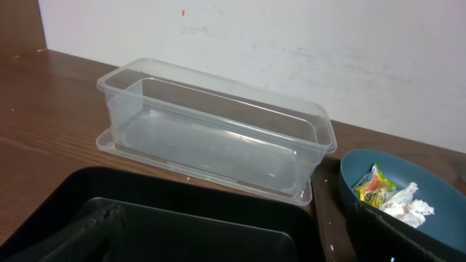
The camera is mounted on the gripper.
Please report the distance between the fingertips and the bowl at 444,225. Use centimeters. roughly 41.2 centimeters
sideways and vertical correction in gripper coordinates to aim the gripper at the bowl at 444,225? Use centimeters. right 31.0 centimeters / down 20.5 centimeters
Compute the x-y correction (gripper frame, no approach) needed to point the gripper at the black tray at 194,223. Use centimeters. left 4.6 centimeters / down 14.4 centimeters
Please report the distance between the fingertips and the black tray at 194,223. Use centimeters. roughly 19.8 centimeters
